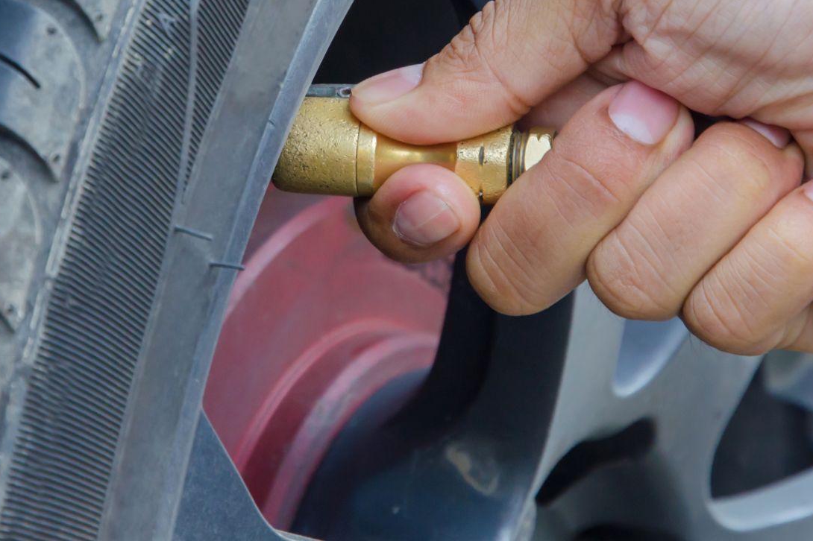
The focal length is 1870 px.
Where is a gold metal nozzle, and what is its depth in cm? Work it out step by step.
Location: (378, 157)
Edge pixels: (283, 149), (538, 160)
Apparent size = sqrt((538 - 283)^2 + (160 - 149)^2) = 255 px
Real size ≈ 4.8 cm
Distance = focal length * real size / apparent size = 1870 * 4.8 / 255 = 35.2 cm
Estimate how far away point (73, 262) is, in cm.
28.4
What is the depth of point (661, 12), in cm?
36.0
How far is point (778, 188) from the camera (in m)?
0.375
